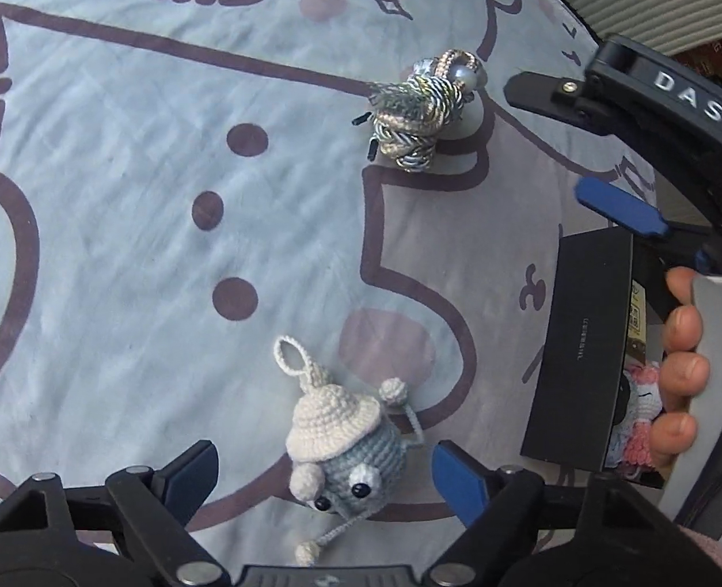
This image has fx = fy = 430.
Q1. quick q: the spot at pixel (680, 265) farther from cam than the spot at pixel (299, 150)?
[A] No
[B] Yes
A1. [A]

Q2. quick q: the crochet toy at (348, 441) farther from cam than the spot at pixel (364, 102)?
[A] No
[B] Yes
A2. [A]

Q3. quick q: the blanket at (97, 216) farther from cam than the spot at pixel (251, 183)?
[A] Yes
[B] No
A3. [B]

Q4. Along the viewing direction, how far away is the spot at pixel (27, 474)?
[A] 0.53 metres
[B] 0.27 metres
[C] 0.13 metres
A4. [C]

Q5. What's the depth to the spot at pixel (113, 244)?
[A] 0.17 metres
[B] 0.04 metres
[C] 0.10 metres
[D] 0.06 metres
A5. [A]

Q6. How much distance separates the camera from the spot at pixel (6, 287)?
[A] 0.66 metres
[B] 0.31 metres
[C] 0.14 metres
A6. [C]

